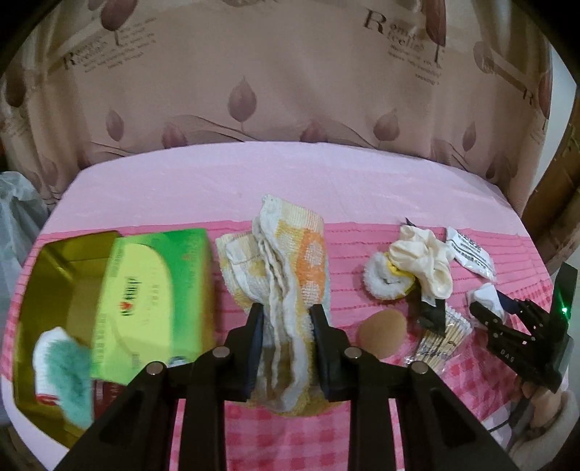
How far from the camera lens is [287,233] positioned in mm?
129

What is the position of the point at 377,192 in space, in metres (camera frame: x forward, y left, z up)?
(0.326, -0.146, 0.089)

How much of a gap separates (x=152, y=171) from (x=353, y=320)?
0.395 m

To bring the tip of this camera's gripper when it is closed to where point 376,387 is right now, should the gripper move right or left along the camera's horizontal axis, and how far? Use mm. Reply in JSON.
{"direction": "right", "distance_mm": 28}

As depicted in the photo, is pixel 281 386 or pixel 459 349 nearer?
pixel 281 386

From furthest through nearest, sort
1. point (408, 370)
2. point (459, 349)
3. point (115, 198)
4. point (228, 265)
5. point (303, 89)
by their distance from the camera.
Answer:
point (303, 89), point (115, 198), point (459, 349), point (228, 265), point (408, 370)

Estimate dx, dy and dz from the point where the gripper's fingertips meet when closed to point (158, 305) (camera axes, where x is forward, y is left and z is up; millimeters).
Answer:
(3, 88, -5)

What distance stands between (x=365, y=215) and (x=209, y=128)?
33.0cm

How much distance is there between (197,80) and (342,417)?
508 millimetres

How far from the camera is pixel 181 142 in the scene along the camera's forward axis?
38.5 centimetres

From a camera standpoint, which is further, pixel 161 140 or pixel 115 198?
pixel 161 140

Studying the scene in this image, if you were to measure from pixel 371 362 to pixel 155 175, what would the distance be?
0.402 m

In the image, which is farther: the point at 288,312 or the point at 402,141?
the point at 402,141

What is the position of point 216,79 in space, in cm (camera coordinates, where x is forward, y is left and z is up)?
(29.3, 12.1, 29.6)

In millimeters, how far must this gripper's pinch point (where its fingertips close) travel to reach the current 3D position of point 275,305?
29

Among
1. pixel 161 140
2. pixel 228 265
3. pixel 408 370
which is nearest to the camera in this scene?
pixel 408 370

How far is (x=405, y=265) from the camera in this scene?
7.48 inches

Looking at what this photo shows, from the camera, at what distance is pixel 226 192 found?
11.92 inches

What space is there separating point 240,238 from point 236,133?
0.344 metres

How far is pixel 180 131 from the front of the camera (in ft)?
1.200

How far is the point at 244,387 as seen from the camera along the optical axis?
60 millimetres

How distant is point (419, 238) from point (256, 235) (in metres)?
0.168

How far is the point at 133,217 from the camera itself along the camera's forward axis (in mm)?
268

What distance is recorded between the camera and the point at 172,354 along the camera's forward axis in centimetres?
11.6

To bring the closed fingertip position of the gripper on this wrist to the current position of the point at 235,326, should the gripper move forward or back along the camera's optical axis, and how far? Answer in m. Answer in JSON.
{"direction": "forward", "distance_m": 0.061}

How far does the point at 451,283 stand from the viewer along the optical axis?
0.167m

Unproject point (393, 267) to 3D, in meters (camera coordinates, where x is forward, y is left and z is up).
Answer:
(0.198, -0.105, -0.019)
